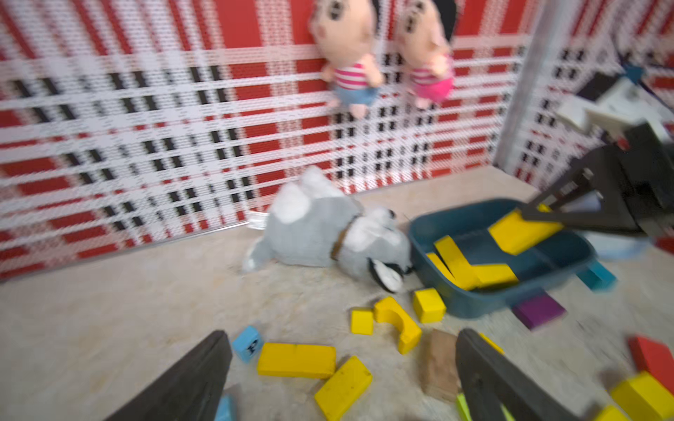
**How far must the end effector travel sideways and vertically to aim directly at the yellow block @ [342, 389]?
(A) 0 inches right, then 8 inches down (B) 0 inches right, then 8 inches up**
A

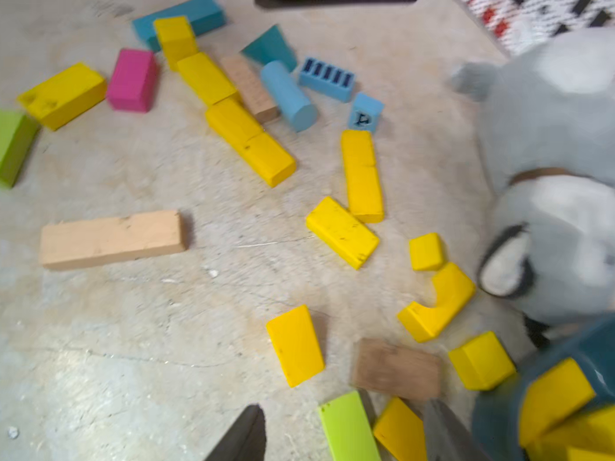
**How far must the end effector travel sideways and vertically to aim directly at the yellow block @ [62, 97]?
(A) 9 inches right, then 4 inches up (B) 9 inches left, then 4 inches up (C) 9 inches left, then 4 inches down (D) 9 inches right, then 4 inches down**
B

